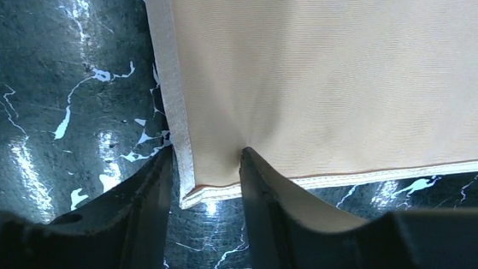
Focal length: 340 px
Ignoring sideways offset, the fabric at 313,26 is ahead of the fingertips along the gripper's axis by 17 millimeters.
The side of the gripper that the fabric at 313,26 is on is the right.
